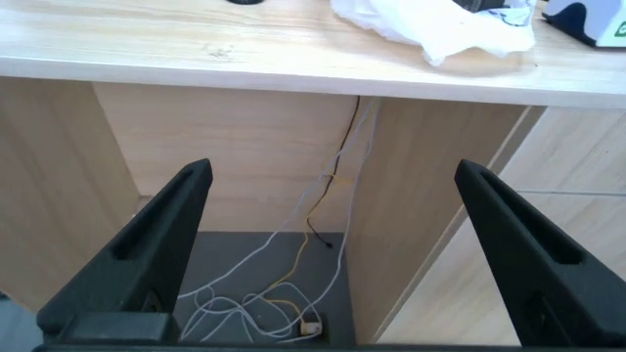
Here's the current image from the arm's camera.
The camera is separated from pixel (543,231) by 0.095 m.
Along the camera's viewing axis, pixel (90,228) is 0.808 m out.
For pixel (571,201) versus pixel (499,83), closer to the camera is pixel (499,83).
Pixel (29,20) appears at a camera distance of 0.365 m.
